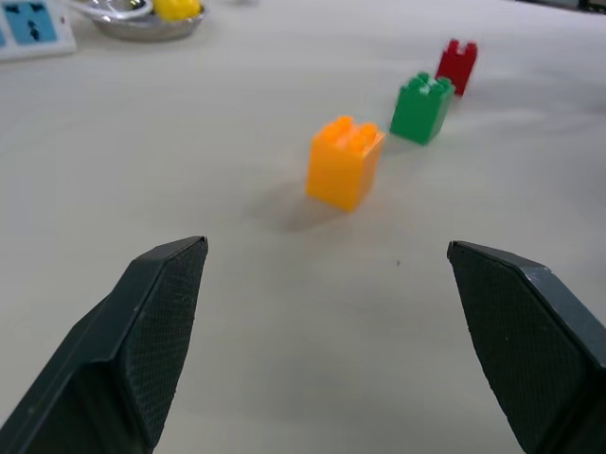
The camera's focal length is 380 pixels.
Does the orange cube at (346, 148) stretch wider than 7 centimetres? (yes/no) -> No
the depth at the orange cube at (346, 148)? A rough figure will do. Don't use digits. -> Twenty centimetres
